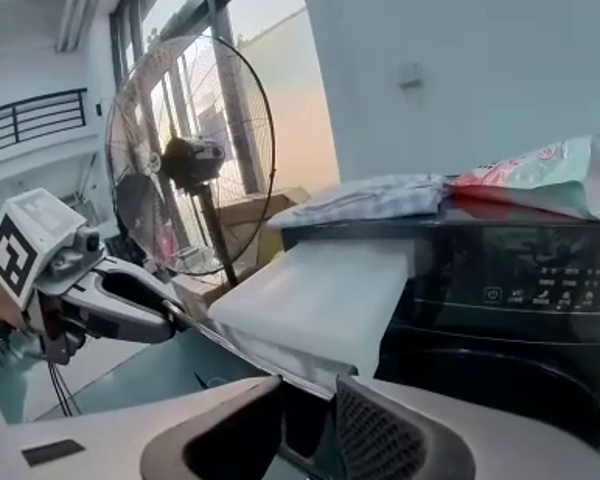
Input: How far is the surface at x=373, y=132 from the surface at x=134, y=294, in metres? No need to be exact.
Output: They're about 1.03 m apart.
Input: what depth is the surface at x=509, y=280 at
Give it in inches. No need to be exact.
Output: Looks like 8 in.
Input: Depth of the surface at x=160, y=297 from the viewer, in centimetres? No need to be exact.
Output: About 23 cm.
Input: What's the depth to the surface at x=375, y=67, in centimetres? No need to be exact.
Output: Its depth is about 85 cm.
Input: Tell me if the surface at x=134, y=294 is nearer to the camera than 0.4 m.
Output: yes
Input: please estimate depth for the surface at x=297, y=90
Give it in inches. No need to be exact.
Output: 57 in from the camera.
